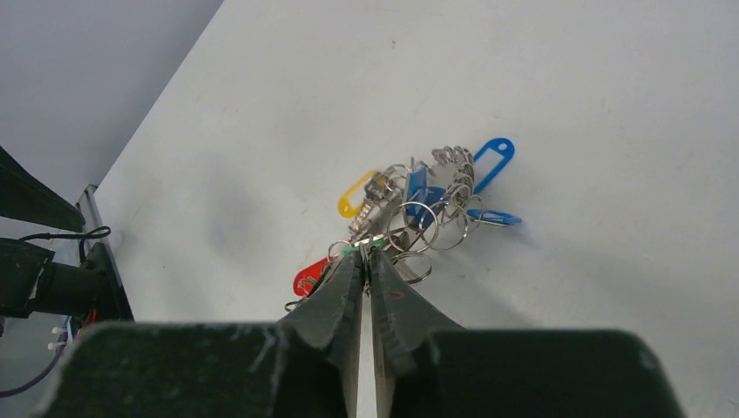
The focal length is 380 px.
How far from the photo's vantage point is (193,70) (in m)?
0.637

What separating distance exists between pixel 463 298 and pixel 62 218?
27.6 cm

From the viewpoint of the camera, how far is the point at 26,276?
0.435 m

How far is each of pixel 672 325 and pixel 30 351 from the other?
2.642ft

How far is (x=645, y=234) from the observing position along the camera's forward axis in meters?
0.194

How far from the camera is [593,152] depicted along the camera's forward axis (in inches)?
8.86

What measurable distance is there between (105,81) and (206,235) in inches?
18.37

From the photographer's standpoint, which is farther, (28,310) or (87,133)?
(87,133)

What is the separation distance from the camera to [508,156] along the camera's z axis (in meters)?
0.255

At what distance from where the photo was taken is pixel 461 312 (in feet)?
0.762

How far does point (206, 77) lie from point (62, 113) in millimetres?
295

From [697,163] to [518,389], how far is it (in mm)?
232

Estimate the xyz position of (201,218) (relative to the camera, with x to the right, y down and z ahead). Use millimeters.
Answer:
(-199, 7, 443)

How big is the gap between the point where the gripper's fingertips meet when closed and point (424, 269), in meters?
0.117

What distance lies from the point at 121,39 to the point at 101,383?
0.822 metres

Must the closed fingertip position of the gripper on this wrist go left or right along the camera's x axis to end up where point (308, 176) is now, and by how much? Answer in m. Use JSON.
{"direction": "left", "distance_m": 0.057}

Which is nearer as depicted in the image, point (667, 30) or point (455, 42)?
point (667, 30)

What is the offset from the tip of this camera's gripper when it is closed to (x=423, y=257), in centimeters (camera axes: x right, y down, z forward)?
(3.9, 1.4, 11.2)

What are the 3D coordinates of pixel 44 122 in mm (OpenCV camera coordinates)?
(-567, -156, 648)

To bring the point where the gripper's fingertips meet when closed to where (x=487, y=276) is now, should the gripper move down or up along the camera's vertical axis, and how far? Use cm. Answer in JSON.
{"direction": "down", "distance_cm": 2.2}

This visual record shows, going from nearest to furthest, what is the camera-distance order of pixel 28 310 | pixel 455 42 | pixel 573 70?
pixel 573 70
pixel 455 42
pixel 28 310

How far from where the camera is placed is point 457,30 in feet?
1.072

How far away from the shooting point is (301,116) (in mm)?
407

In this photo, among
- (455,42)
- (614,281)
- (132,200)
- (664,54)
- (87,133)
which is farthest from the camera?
(87,133)

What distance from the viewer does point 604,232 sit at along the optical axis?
205 millimetres

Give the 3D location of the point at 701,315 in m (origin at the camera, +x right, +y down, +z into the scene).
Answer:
(0.152, 0.047, 0.170)
